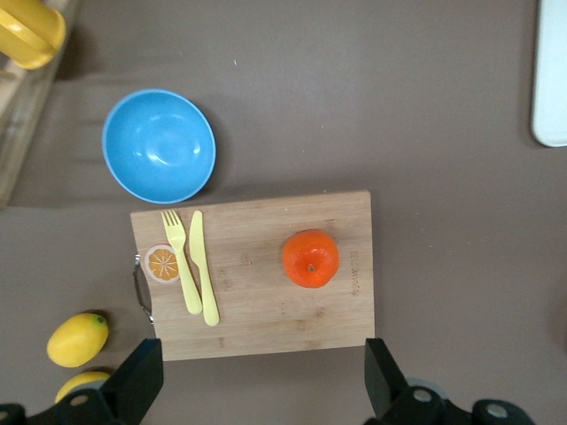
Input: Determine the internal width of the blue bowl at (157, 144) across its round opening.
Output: roughly 12.5 cm
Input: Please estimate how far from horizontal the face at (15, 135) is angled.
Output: roughly 7 deg
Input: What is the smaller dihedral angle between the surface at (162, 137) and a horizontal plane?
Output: roughly 11 deg
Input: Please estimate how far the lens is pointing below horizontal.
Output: roughly 77 deg
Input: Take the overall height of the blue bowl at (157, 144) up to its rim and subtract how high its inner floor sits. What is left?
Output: roughly 4.1 cm
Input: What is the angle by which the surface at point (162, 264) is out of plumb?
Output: roughly 88 deg
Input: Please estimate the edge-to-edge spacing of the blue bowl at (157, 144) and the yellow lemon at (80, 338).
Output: roughly 19.7 cm
